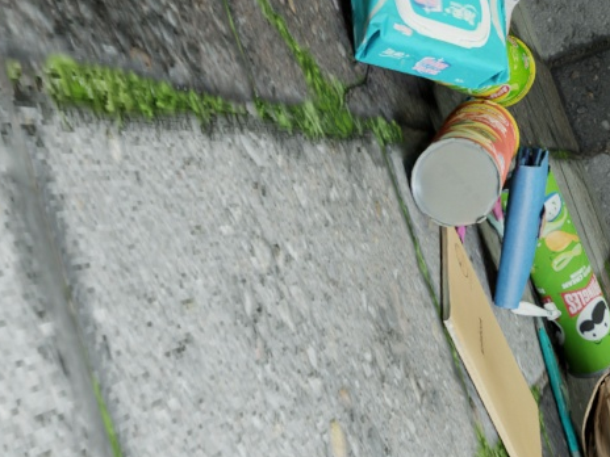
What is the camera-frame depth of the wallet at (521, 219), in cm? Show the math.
Edge pixels: (534, 147), (507, 309)
Actual size parallel to the image plane ≈ 15.0 cm
Size in the image = √((534 − 507)² + (309 − 147)²) = 164 px
Focal length ≈ 1210 px
Distance = focal length × actual size ÷ size in the image = 1210 × 15.0 ÷ 164 = 110.7 cm
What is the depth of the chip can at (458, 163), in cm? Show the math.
Edge pixels: (505, 108), (431, 219)
Actual size parallel to the image plane ≈ 11.1 cm
Size in the image = √((505 − 431)² + (219 − 108)²) = 133 px
Distance = focal length × actual size ÷ size in the image = 1210 × 11.1 ÷ 133 = 101.0 cm
